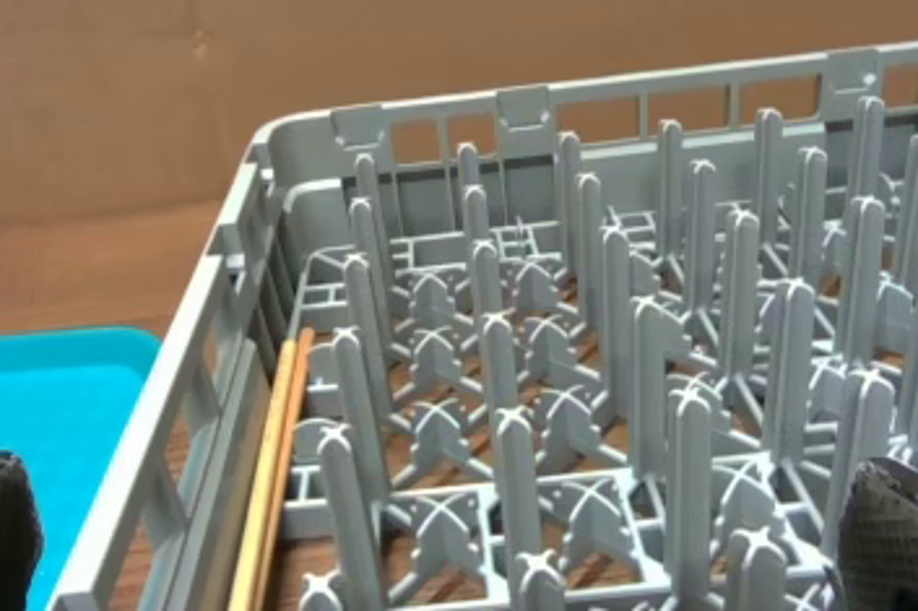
Relative to the gripper's fingertips, the wooden stick at (261, 534) is positioned 63 mm to the left, 164 mm down and 150 mm forward.
